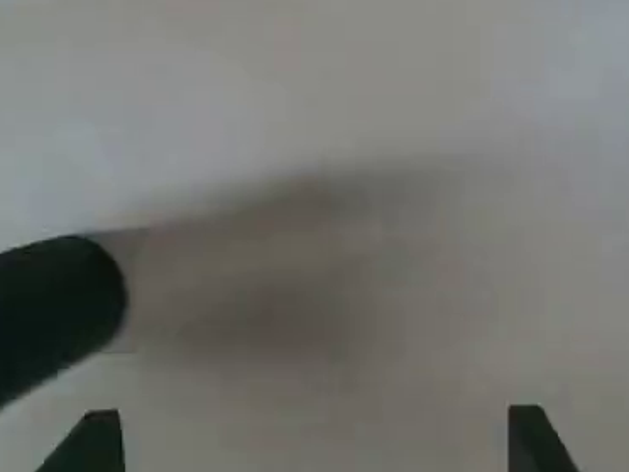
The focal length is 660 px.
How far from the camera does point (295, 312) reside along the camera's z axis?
1.563 feet

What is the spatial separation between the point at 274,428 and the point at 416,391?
4.33 inches

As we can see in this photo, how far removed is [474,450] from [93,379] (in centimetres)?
29.2

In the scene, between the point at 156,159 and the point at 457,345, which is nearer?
the point at 457,345

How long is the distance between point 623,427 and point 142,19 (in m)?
0.436

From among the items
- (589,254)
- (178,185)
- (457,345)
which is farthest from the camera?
(178,185)

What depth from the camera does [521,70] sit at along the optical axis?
1.343 ft

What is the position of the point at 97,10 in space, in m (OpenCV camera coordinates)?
(-0.159, -0.166, 0.478)

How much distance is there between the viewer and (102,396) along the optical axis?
529 millimetres

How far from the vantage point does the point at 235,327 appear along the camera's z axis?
49.0 centimetres

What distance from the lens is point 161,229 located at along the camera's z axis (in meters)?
0.493

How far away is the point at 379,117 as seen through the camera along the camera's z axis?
43.8 centimetres

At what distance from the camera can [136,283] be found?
506mm

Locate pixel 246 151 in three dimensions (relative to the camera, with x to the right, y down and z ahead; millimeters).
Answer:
(-48, -61, 467)

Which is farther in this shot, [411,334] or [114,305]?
[114,305]

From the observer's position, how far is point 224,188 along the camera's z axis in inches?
18.72

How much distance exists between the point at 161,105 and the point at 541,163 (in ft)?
0.887

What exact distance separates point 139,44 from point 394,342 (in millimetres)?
281

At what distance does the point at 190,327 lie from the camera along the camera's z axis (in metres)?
0.500

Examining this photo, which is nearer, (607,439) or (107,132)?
(607,439)

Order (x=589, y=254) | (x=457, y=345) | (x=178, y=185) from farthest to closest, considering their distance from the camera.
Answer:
1. (x=178, y=185)
2. (x=457, y=345)
3. (x=589, y=254)

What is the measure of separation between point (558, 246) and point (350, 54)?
7.41 inches

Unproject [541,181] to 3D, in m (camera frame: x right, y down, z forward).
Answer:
(0.149, -0.036, 0.418)
